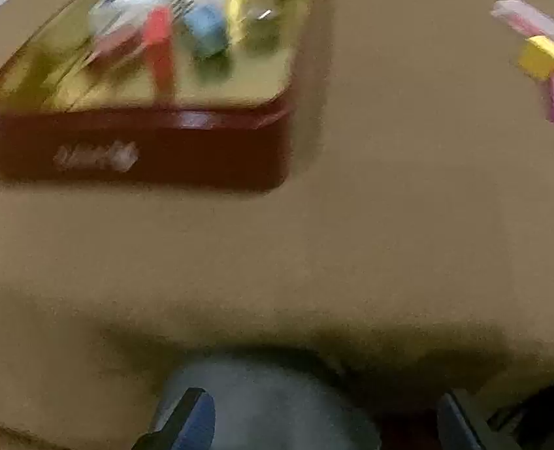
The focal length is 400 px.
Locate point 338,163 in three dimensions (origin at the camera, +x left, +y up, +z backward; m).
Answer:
(-0.030, 0.031, -0.200)

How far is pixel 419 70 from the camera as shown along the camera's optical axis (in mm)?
253

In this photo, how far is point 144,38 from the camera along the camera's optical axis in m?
0.223

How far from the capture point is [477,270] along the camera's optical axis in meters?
0.165

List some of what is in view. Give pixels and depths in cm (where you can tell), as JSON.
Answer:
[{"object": "light blue block", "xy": [206, 27], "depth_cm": 24.0}, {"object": "tin", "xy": [134, 155]}]

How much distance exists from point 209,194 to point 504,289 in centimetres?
14.3

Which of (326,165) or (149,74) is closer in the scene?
(326,165)

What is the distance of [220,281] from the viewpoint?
0.164 m

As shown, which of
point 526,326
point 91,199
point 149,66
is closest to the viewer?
point 526,326

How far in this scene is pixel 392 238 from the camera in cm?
17.5

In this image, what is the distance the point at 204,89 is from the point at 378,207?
0.128 meters

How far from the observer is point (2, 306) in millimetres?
165

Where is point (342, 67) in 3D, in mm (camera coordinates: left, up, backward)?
(-40, 105, -250)

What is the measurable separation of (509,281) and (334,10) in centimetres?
25.7

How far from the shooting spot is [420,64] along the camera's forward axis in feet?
0.844

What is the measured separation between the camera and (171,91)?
235mm

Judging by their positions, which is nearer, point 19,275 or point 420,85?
point 19,275

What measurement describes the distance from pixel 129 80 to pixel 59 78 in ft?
0.199
